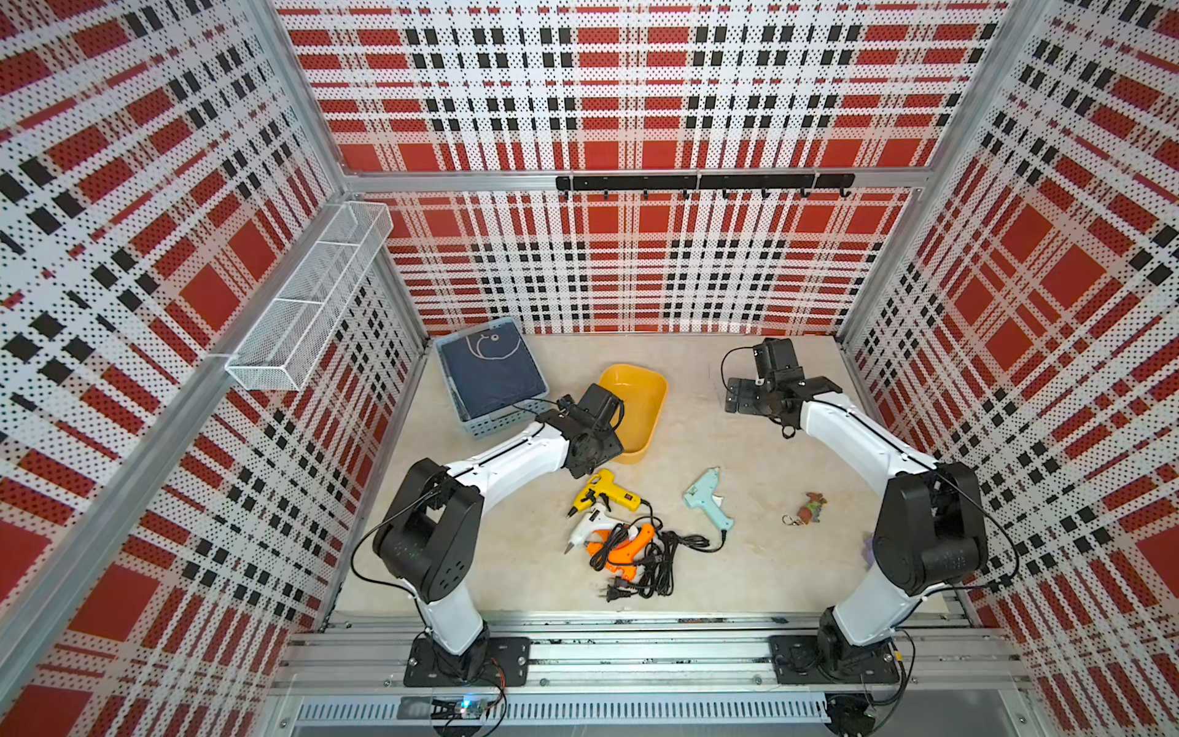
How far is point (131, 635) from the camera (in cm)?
52.7
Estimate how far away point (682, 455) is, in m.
1.011
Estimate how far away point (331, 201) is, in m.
0.893
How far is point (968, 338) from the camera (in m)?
0.856
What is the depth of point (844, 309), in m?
1.208
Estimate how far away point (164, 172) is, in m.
0.570
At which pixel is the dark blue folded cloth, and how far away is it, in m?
(489, 370), 1.082 m
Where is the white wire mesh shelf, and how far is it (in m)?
(281, 351), 0.695 m
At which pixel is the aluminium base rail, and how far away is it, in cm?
(586, 671), 74.2 cm
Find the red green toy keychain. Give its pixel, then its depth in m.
(810, 512), 0.904 m
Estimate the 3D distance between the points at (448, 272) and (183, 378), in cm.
61.3
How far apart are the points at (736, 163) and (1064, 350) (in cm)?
62.9
